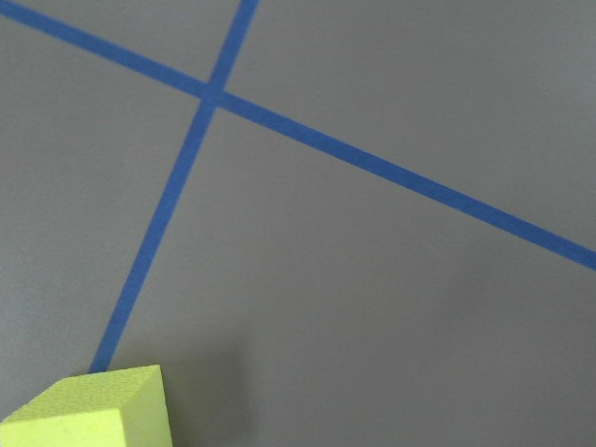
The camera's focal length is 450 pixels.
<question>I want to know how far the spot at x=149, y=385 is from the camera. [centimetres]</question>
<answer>24.8 cm.</answer>
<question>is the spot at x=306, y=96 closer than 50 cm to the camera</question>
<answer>Yep.</answer>
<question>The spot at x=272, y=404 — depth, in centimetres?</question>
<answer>27.1 cm.</answer>
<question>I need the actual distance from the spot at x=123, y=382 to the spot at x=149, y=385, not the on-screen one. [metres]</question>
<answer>0.014 m.</answer>
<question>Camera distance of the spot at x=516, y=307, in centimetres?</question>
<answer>26.7 cm.</answer>
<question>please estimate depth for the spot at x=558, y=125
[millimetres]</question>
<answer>263 mm.</answer>
